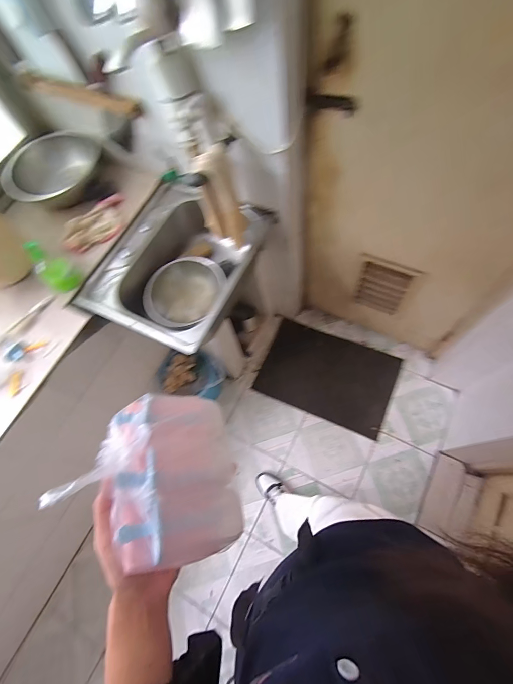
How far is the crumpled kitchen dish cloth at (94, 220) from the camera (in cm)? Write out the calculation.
Opposite edges: (63, 238), (123, 201)
Real size ~ 21.3 cm
Size in pixels = sqrt((123 - 63)**2 + (238 - 201)**2) = 70 px
Focal length ~ 330 px
Depth = focal length * real size / size in pixels = 330 * 21.3 / 70 = 100.4 cm
